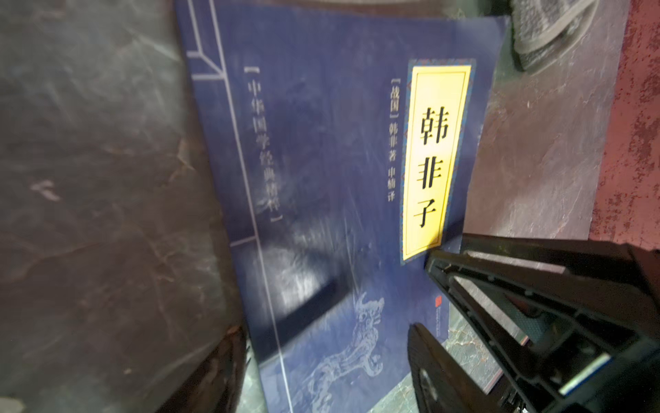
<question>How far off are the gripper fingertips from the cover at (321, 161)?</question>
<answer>The Euclidean distance from the gripper fingertips to the cover at (321, 161) is 6.7 centimeters.</answer>
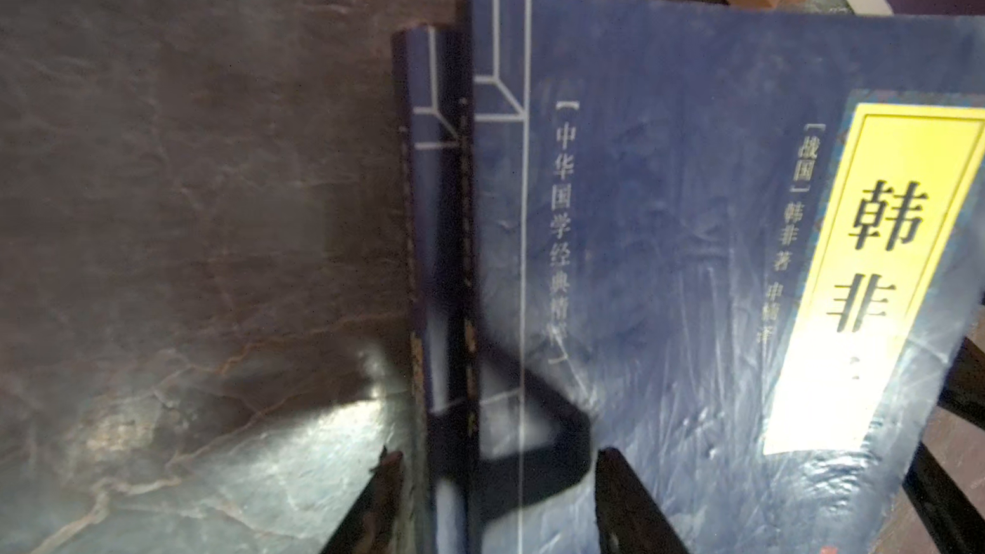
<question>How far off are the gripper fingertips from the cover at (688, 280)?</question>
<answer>The Euclidean distance from the gripper fingertips to the cover at (688, 280) is 5.9 centimeters.</answer>
